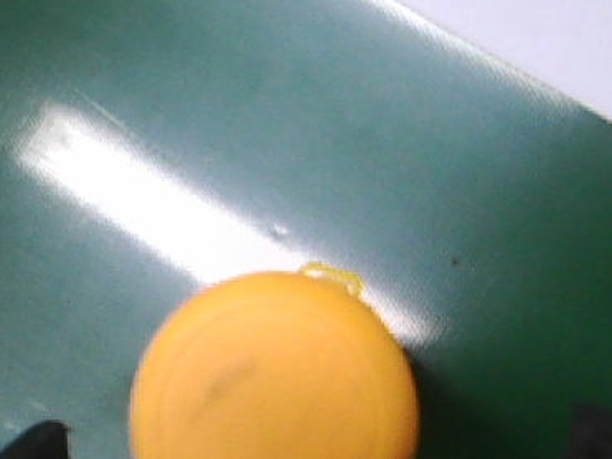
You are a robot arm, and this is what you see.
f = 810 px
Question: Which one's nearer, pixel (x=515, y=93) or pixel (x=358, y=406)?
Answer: pixel (x=358, y=406)

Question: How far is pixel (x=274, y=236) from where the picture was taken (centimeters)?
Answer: 18.4 cm

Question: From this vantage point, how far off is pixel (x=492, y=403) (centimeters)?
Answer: 17.3 cm

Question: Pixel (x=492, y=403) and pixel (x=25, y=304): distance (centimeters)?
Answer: 10.7 cm

